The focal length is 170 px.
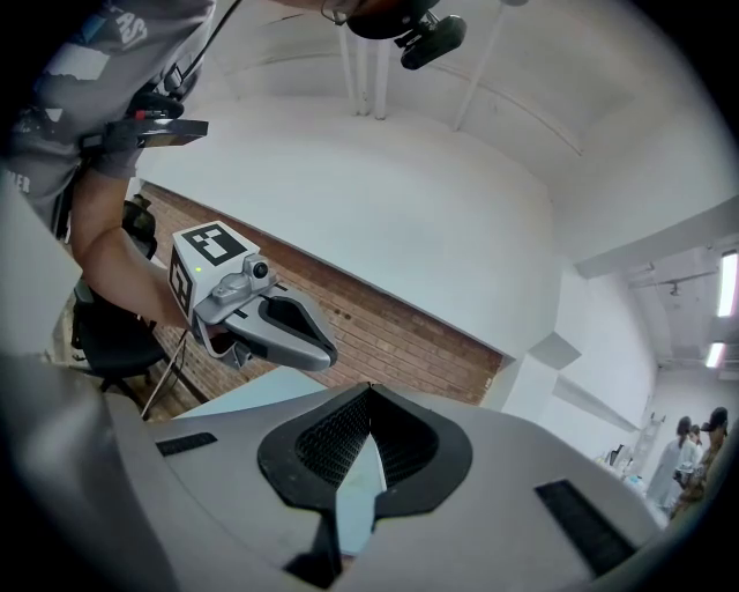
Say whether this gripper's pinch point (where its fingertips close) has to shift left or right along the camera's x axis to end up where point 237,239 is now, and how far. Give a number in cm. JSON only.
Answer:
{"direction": "left", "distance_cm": 13.9}

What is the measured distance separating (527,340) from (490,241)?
2.176ft

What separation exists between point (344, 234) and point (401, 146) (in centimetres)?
86.7

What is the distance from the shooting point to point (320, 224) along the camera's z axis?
0.96 m

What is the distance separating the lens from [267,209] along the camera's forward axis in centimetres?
98.8

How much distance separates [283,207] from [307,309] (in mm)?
1117

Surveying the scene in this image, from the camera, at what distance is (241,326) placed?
130mm

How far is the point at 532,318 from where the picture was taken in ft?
2.90

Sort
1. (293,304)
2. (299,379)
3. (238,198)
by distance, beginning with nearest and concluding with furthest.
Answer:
(293,304) → (299,379) → (238,198)

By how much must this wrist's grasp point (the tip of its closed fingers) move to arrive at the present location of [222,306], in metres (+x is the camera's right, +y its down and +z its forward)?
(-0.129, -0.046, 0.025)

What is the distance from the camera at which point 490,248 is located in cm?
94.2

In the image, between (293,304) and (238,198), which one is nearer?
(293,304)

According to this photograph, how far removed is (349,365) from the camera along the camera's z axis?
1.00 m

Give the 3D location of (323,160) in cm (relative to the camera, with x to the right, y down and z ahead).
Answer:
(-33.8, -99.5, 103.8)

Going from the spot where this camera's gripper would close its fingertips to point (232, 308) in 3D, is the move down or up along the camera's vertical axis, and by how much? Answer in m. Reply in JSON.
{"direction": "up", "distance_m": 0.045}

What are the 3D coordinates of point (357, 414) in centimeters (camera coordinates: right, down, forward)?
(-0.8, 7.0, 9.4)

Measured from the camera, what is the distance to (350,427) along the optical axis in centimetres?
9.0

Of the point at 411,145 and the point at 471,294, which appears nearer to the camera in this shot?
the point at 471,294

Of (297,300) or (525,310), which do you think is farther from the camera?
(525,310)

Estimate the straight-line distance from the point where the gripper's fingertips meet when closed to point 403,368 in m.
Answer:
0.98

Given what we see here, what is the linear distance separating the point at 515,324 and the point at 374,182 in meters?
1.25

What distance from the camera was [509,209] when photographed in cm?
98.5

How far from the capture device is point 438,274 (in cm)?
91.9

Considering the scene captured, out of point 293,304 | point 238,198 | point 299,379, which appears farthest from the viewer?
point 238,198

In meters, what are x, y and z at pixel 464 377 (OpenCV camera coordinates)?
(0.600, 0.503, 0.988)

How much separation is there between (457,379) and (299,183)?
1660 millimetres

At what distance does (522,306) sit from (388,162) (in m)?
1.30
